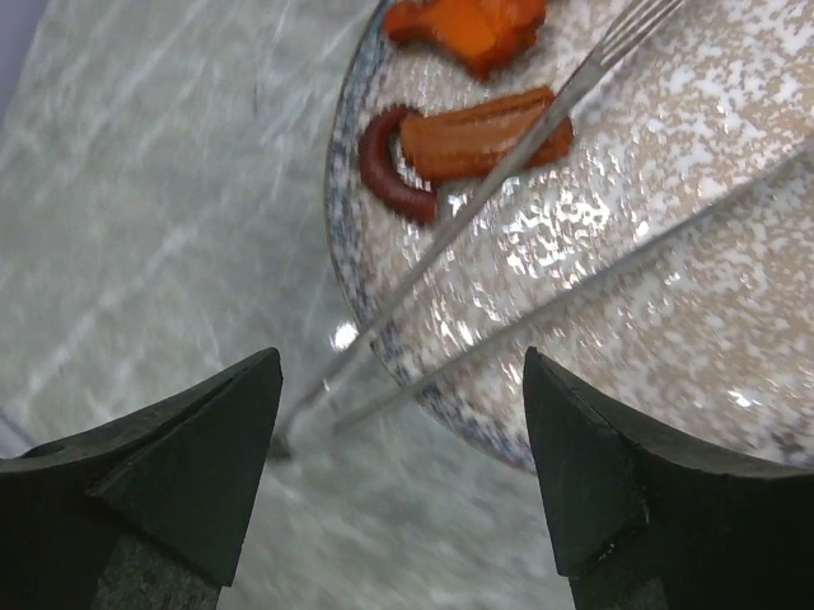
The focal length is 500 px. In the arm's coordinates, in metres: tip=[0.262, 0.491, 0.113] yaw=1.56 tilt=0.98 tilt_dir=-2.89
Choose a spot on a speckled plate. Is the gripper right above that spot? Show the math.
Speckled plate: at (700, 337)
Going straight down, the gripper lands at: (472, 352)
Error right in the image: about 0.094 m
Error up in the image: about 0.008 m
Image right, in the arm's axes = (cos(yaw), sin(yaw)) = (cos(1.56), sin(1.56)) = (0.011, 1.000)
Image up, in the arm's axes = (-sin(yaw), cos(yaw)) = (-1.000, 0.011)
Move = error right * image right + error up * image up = 0.094 * (0.011, 1.000) + 0.008 * (-1.000, 0.011) = (-0.007, 0.094) m
Goal = tip + move = (0.262, 0.491) + (-0.007, 0.094) = (0.255, 0.585) m
Distance to move = sqrt((-0.007)^2 + 0.094^2) = 0.094 m
Lined up (within 0.02 m)? 0.094 >= 0.02, so no
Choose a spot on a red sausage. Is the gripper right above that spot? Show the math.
Red sausage: at (411, 202)
Going straight down, the gripper lands at: (472, 352)
Error right in the image: about -0.024 m
Error up in the image: about 0.068 m
Image right, in the arm's axes = (cos(yaw), sin(yaw)) = (cos(1.56), sin(1.56)) = (0.011, 1.000)
Image up, in the arm's axes = (-sin(yaw), cos(yaw)) = (-1.000, 0.011)
Move = error right * image right + error up * image up = -0.024 * (0.011, 1.000) + 0.068 * (-1.000, 0.011) = (-0.068, -0.023) m
Goal = tip + move = (0.262, 0.491) + (-0.068, -0.023) = (0.194, 0.468) m
Distance to move = sqrt((-0.068)^2 + (-0.023)^2) = 0.072 m
Lined up (within 0.02 m)? 0.072 >= 0.02, so no
